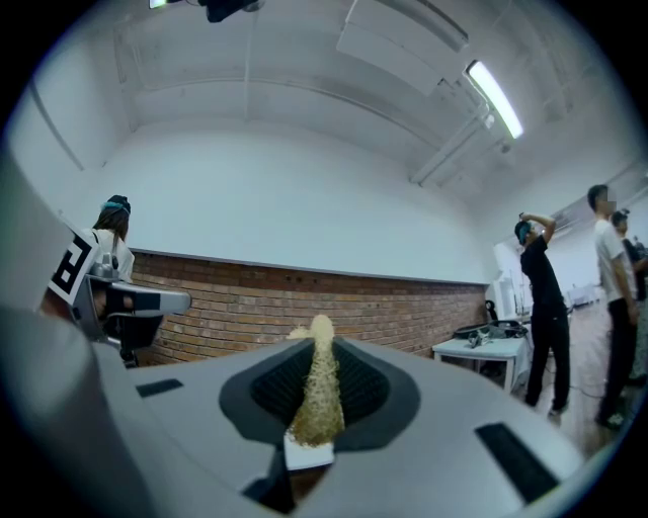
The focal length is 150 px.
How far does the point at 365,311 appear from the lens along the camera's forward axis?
1156 millimetres

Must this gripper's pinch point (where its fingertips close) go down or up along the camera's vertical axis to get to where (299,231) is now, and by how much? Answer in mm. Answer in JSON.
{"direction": "up", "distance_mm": 259}

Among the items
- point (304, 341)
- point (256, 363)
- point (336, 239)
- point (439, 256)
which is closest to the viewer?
point (256, 363)

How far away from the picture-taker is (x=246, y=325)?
86.2cm

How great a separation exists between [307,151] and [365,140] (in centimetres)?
86.1

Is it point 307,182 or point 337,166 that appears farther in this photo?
point 337,166

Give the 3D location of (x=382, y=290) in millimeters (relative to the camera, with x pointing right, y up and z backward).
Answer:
(491, -258, -1266)

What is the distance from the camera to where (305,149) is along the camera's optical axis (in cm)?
131.1

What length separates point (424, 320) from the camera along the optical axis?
1.334 m

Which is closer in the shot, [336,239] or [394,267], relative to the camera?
[336,239]

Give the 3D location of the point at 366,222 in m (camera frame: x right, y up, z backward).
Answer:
(0.345, 0.333, -1.256)

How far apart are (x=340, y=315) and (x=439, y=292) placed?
1.303 meters

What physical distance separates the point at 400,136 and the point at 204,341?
279.3 centimetres

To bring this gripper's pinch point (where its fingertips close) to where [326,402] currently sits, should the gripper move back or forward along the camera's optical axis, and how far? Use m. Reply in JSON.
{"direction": "back", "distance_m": 0.028}

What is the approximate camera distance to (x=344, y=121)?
1.386 meters

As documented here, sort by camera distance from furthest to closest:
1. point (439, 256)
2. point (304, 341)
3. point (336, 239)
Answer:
point (439, 256) → point (336, 239) → point (304, 341)

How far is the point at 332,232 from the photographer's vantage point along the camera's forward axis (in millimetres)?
1114

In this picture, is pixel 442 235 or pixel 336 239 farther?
pixel 442 235

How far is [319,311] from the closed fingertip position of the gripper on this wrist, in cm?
98.4

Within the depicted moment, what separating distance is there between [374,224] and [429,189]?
1534 mm

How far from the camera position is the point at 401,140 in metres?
1.549

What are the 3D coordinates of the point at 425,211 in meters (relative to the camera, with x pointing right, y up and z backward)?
(1.256, 0.618, -1.669)

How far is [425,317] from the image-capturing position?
1.352m

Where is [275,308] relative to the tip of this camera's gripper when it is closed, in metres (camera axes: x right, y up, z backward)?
(-0.319, -0.256, -0.851)

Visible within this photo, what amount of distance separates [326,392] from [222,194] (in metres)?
1.247

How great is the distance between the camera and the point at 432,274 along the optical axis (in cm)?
136.3

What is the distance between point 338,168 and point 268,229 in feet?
3.132
